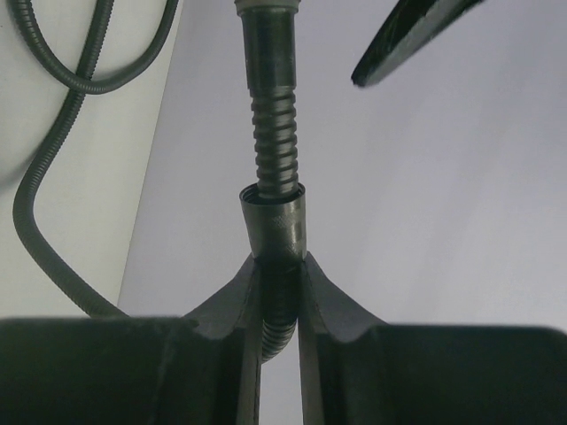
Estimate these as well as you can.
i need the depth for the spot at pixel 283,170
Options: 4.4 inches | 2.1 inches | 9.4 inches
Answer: 4.4 inches
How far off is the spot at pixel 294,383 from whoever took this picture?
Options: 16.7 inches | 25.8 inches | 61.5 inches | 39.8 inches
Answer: 25.8 inches
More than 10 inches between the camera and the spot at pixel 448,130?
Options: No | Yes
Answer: Yes
